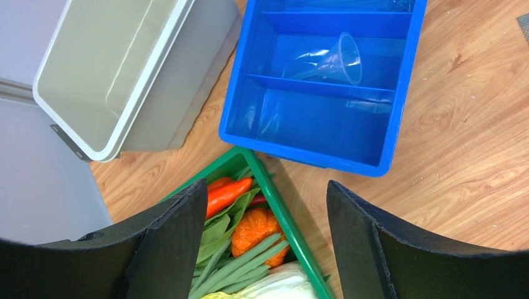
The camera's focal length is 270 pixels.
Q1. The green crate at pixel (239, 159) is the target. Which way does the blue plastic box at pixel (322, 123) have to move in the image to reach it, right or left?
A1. left

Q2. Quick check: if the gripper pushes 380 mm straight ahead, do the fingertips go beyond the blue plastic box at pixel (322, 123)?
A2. yes

